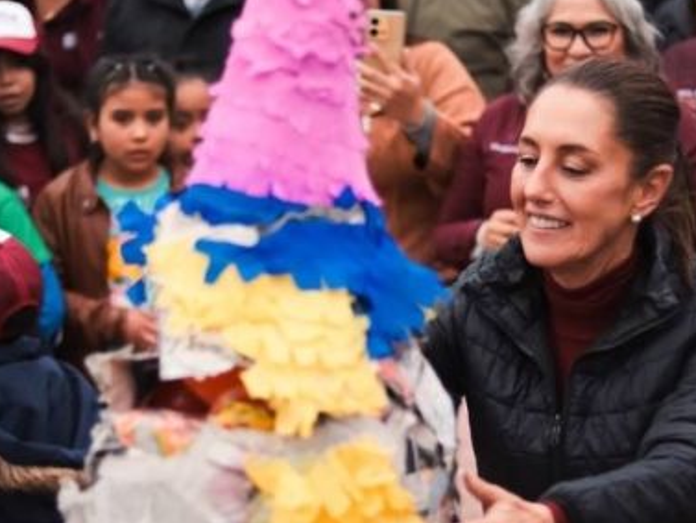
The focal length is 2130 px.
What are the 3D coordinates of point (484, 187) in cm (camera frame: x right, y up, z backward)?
(36, 20, -564)

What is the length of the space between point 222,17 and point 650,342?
3.45 m

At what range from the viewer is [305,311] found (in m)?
2.67

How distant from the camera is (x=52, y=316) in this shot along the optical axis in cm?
547

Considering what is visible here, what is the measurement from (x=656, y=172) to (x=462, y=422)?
139 cm

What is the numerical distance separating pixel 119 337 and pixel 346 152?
2755mm

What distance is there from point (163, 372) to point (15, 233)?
2.93 meters

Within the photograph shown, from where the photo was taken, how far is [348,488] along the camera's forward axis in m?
2.62

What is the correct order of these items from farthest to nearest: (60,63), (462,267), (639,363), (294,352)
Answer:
(60,63), (462,267), (639,363), (294,352)

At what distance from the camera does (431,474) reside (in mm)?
2764

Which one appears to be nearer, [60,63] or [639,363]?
[639,363]

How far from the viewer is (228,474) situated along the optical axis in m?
2.60

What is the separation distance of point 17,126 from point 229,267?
11.8 feet

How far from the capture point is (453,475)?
2.86 metres

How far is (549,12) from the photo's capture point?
17.7 feet

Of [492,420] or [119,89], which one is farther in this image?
[119,89]

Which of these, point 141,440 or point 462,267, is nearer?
point 141,440

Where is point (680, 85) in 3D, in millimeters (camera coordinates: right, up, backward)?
(887, 468, -5713)

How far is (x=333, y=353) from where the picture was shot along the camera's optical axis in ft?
8.71

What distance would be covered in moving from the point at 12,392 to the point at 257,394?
172cm

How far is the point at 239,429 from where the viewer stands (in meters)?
2.63

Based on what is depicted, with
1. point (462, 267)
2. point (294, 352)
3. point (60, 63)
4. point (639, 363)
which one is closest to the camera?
point (294, 352)

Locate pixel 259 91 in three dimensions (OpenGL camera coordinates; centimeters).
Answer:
(-11, 21, -266)
